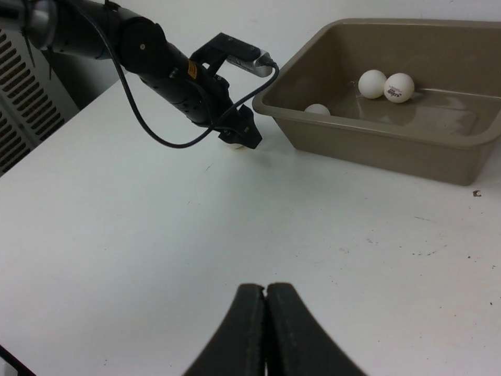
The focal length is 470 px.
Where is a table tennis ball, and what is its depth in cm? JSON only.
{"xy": [400, 86], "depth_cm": 64.8}
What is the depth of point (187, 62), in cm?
55.3
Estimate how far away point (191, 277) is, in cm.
56.0
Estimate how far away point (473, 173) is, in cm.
50.9
